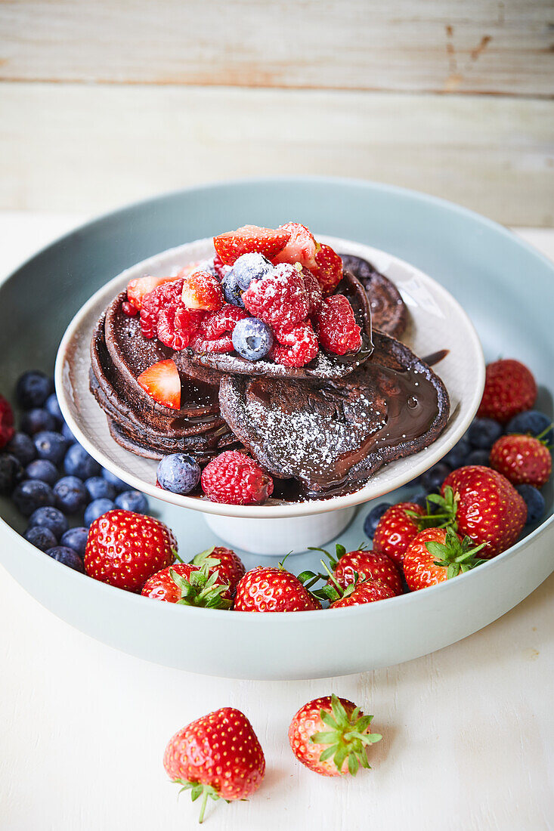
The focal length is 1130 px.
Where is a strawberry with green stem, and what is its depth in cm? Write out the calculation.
Position in the image: (332, 736)
Opposite edges: (291, 721), (366, 749)
Span in pixels = sqrt((366 - 291)^2 + (749 - 721)^2) = 80 px
Real span ≈ 2.9 cm
Depth = focal length * real span / span in pixels = 1130 * 2.9 / 80 = 41.0 cm
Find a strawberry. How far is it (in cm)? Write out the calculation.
Position in the image: (216, 757)
Opposite edges: (164, 765), (262, 750)
Span in pixels = sqrt((262 - 164)^2 + (765 - 750)^2) = 99 px
Real span ≈ 3.5 cm
Depth = focal length * real span / span in pixels = 1130 * 3.5 / 99 = 39.9 cm
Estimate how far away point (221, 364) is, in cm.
45.7
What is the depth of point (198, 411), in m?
0.459
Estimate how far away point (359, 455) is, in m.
0.453
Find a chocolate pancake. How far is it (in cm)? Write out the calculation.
Position in the image: (339, 420)
Opposite edges: (238, 437), (447, 401)
Span in pixels = sqrt((447 - 238)^2 + (437 - 401)^2) = 212 px
Real span ≈ 8.6 cm
Depth = focal length * real span / span in pixels = 1130 * 8.6 / 212 = 45.8 cm
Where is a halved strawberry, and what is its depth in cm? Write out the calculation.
Position in the image: (250, 242)
Opposite edges: (214, 247), (289, 235)
Span in pixels = sqrt((289 - 214)^2 + (247 - 235)^2) = 76 px
Real span ≈ 3.2 cm
Depth = focal length * real span / span in pixels = 1130 * 3.2 / 76 = 47.6 cm
